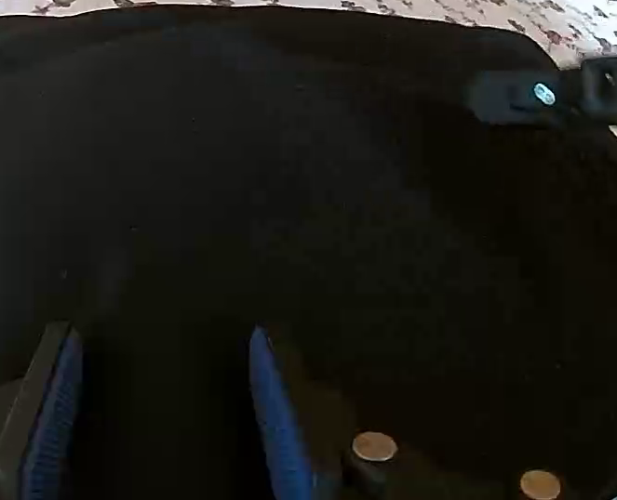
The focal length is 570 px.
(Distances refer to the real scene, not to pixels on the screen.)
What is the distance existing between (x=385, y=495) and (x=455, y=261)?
11.2cm

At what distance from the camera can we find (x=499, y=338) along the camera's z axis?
0.537 ft

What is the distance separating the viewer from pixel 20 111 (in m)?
0.17

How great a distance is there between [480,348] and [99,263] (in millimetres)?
109

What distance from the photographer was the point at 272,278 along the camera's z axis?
151 millimetres

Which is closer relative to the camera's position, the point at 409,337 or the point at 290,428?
the point at 290,428

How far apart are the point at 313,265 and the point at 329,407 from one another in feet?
0.23

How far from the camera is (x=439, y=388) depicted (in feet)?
0.49

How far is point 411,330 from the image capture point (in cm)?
15.7

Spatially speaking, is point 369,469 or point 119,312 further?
point 119,312

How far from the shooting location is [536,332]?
6.62 inches

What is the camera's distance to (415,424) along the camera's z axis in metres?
0.14

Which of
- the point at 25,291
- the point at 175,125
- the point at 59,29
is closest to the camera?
the point at 25,291

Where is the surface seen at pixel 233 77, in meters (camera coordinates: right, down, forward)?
(-0.026, -0.062, 0.197)

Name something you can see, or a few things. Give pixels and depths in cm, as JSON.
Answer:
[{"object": "black pants", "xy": [271, 205], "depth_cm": 16.7}]

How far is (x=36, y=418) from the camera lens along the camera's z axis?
3.04 inches

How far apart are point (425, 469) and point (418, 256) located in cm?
10.0

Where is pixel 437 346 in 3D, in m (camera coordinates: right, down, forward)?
(0.037, 0.027, 0.157)
